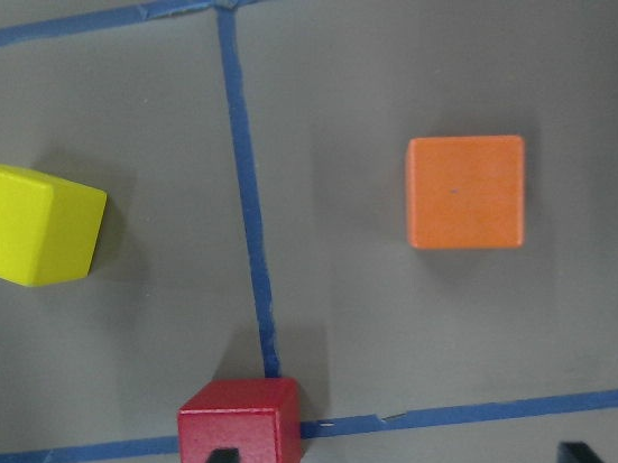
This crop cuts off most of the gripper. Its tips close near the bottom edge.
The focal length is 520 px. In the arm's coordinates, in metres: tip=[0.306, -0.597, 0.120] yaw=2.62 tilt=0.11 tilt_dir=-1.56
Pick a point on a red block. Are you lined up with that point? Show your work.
Red block: pixel (250, 415)
Spot straight below the gripper: (392, 370)
Error right in the image ≈ -0.067 m
Error up in the image ≈ -0.011 m
Image right, in the arm's axes = (cos(yaw), sin(yaw)) = (cos(2.62), sin(2.62)) = (-0.867, 0.498)
Image up, in the arm's axes = (-sin(yaw), cos(yaw)) = (-0.498, -0.867)
Move = error right * image right + error up * image up = -0.067 * (-0.867, 0.498) + (-0.011) * (-0.498, -0.867) = (0.064, -0.024) m
Goal = tip + move = (0.306, -0.597) + (0.064, -0.024) = (0.370, -0.621) m
Length of the move = sqrt(0.064^2 + (-0.024)^2) = 0.068 m
Lined up (within 0.02 m)? 0.068 >= 0.02, so no
